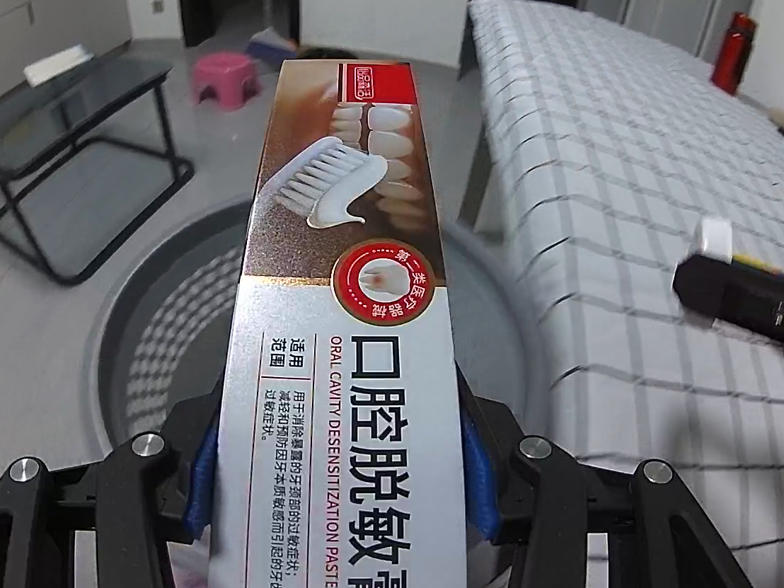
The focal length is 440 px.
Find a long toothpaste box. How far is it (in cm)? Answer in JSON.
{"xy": [335, 573], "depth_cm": 6.6}
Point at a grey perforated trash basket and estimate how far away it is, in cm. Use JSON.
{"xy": [163, 340], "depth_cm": 29.1}
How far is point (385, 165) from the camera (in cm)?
12.7
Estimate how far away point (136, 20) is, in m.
2.425
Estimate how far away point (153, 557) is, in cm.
4.8
